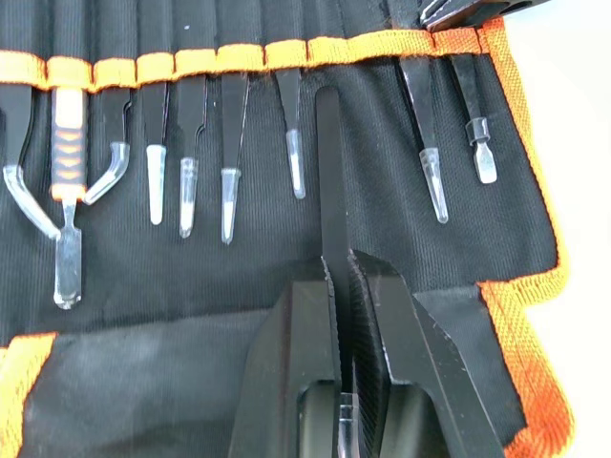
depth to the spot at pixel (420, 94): 13.1 centimeters.
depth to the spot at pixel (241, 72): 13.0 centimeters.
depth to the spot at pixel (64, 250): 11.4 centimeters.
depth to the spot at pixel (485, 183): 12.5 centimeters.
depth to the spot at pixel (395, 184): 12.5 centimeters.
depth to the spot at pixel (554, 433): 8.9 centimeters.
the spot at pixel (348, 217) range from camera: 12.0 centimeters.
